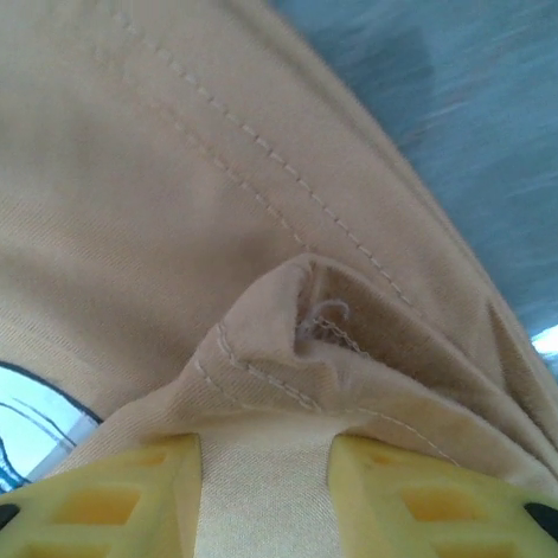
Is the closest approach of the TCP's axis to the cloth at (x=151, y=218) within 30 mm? No
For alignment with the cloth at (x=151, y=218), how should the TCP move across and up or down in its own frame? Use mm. 20 mm to the left; 48 mm up
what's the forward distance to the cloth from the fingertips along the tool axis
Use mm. Approx. 6 mm
